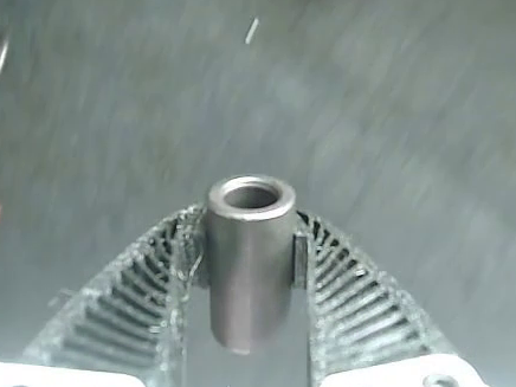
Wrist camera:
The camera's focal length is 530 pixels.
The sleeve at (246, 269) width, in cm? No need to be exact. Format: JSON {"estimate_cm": 2}
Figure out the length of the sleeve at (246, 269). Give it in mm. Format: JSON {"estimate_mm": 42}
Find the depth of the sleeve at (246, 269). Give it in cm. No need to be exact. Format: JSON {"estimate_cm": 12}
